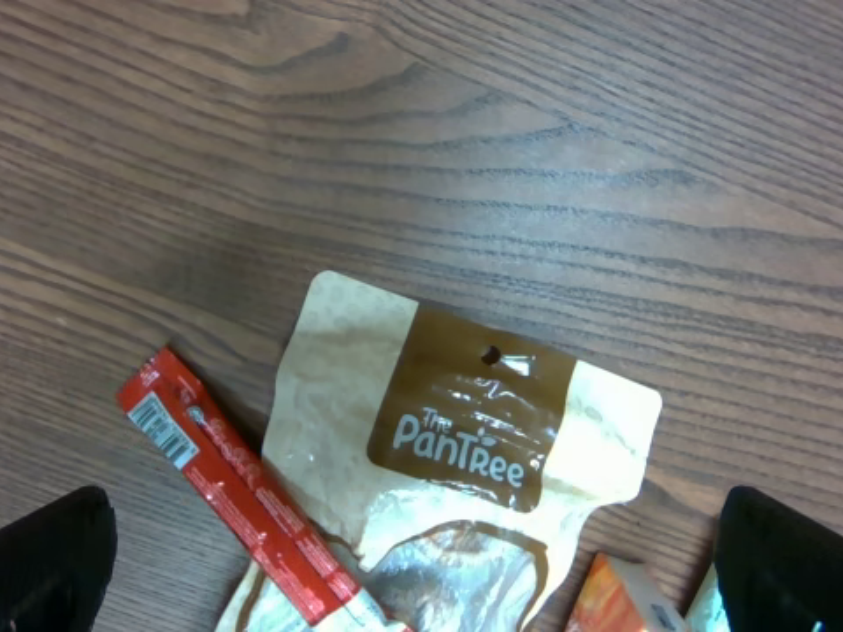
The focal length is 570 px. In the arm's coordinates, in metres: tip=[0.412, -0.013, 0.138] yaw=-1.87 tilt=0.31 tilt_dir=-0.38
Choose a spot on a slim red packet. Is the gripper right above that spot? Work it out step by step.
Slim red packet: at (167, 404)
Where the gripper would land: (394, 355)
Gap right in the picture ≈ -0.091 m
Gap up in the picture ≈ -0.023 m
Picture right, in the arm's axes = (cos(yaw), sin(yaw)) = (cos(-1.87), sin(-1.87)) = (-0.295, -0.956)
Picture up, in the arm's axes = (-sin(yaw), cos(yaw)) = (0.956, -0.295)
Move = gap right × picture right + gap up × picture up = -0.091 × (-0.295, -0.956) + (-0.023) × (0.956, -0.295) = (0.005, 0.094) m
Goal = tip + move = (0.412, -0.013) + (0.005, 0.094) = (0.417, 0.081) m
Length of the move = √(0.005² + 0.094²) = 0.094 m
Lined up (within 0.02 m)? 0.094 ≥ 0.02, so no
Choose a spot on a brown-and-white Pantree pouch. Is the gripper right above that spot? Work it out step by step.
Brown-and-white Pantree pouch: at (452, 441)
Where the gripper would land: (394, 355)
Gap right in the picture ≈ 0.023 m
Gap up in the picture ≈ -0.032 m
Picture right, in the arm's axes = (cos(yaw), sin(yaw)) = (cos(-1.87), sin(-1.87)) = (-0.295, -0.956)
Picture up, in the arm's axes = (-sin(yaw), cos(yaw)) = (0.956, -0.295)
Move = gap right × picture right + gap up × picture up = 0.023 × (-0.295, -0.956) + (-0.032) × (0.956, -0.295) = (-0.037, -0.013) m
Goal = tip + move = (0.412, -0.013) + (-0.037, -0.013) = (0.375, -0.026) m
Length of the move = √((-0.037)² + (-0.013)²) = 0.039 m
Lined up (within 0.02 m)? 0.039 ≥ 0.02, so no
